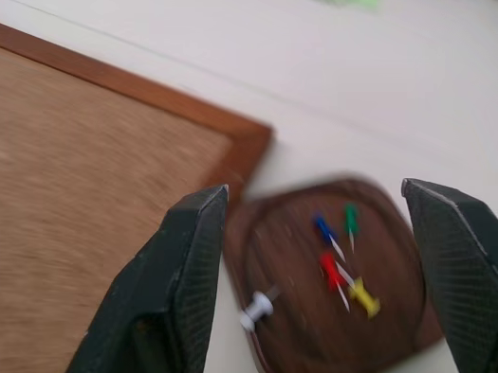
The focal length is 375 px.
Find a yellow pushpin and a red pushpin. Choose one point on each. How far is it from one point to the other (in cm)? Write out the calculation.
Yellow pushpin: pixel (363, 296), depth ≈ 16.0 cm
Red pushpin: pixel (331, 271), depth ≈ 16.6 cm
Gap across the image ≈ 1.6 cm
Depth gap = 16.6 − 16.0 = 0.6 cm
Distance = √(gap across the image² + depth gap²) = √(1.6² + 0.6²) = 1.7 cm
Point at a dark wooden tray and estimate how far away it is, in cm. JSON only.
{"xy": [286, 325], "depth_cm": 15.0}
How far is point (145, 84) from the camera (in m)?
0.224
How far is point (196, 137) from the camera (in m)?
0.203
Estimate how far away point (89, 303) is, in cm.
14.1
